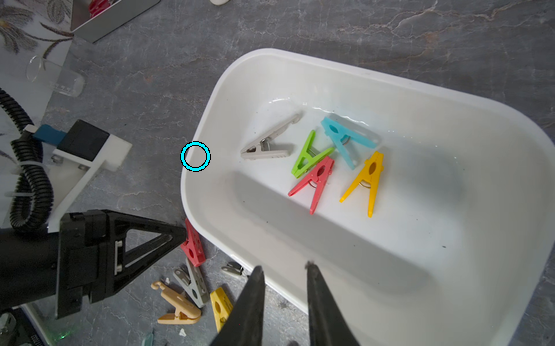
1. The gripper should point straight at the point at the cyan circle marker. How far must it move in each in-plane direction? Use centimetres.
8.3 left and 1.5 up
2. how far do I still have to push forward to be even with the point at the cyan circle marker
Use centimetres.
10.7
